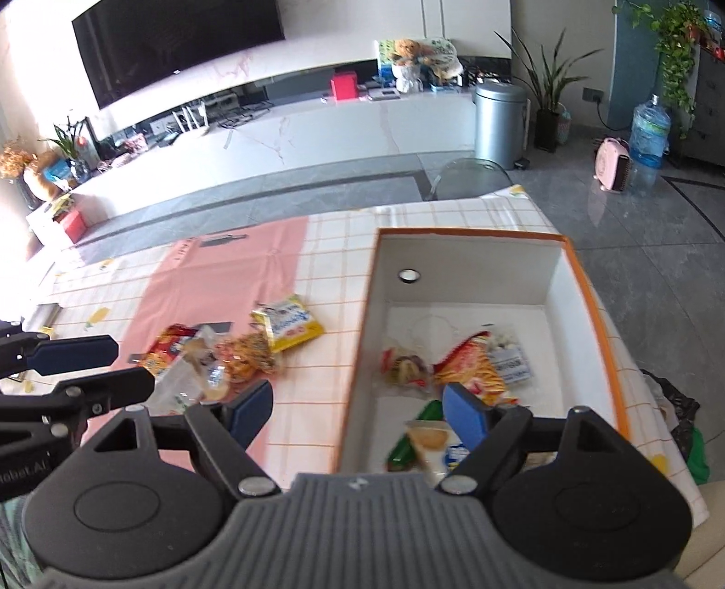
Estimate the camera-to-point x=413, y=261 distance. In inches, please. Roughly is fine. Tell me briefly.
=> Depth: 15 inches.
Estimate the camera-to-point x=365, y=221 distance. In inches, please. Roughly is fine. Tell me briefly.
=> Depth: 23 inches.
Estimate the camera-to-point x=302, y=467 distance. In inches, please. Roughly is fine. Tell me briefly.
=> Depth: 12 inches.
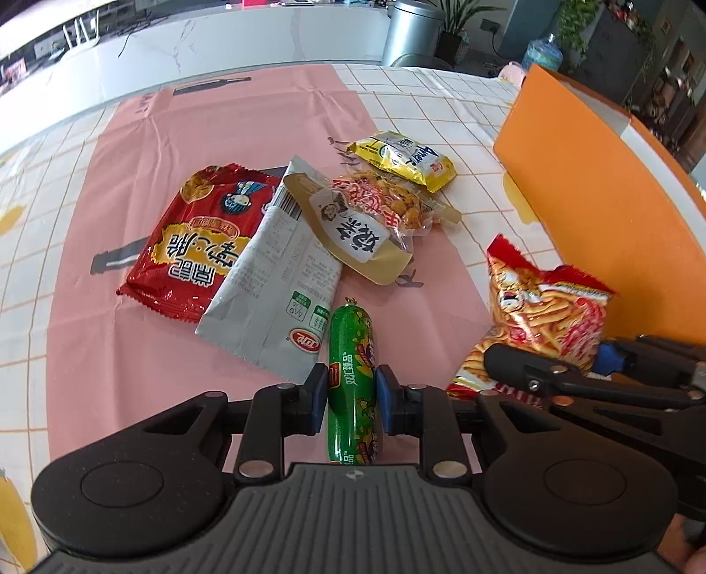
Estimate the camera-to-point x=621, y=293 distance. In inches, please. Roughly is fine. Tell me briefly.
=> Depth: 7 inches.
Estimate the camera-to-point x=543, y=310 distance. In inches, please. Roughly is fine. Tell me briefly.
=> Depth: 6 inches.
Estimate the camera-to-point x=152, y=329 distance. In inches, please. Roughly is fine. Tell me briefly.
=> Depth: 6 inches.
